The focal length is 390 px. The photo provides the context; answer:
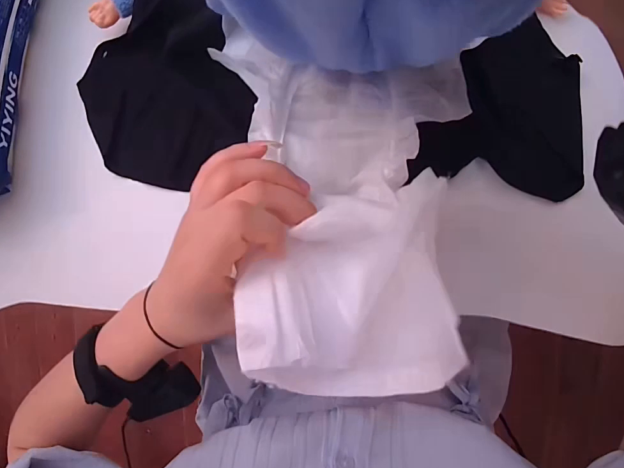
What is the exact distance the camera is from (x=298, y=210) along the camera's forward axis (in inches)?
8.17

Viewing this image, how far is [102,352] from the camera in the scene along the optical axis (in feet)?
0.774

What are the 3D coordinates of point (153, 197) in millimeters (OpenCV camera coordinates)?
(-133, -30, 310)

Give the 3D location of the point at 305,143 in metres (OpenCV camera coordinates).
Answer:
(-0.004, -0.064, 0.273)

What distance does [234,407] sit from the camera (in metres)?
0.379

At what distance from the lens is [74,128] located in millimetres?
315

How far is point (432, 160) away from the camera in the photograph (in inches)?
11.07

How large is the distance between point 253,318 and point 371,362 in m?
0.060

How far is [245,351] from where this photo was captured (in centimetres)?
17.4

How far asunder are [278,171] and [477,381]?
0.357 m

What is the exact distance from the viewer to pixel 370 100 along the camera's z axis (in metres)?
0.286

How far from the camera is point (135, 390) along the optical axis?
0.852 ft

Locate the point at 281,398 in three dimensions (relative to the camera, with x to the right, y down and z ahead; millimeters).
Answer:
(-30, 167, 371)

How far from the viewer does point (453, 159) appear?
285 mm
